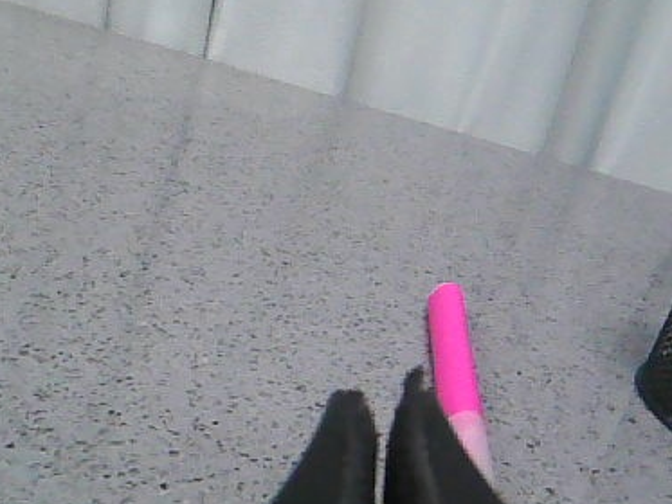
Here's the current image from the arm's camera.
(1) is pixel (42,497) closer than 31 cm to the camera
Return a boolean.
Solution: true
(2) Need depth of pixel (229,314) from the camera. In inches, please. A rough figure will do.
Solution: 13 in
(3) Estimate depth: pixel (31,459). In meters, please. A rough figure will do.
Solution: 0.24 m
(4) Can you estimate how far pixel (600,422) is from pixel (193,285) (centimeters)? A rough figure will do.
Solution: 16 cm
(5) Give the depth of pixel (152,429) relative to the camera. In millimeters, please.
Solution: 262 mm
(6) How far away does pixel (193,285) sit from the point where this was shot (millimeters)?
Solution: 344 mm
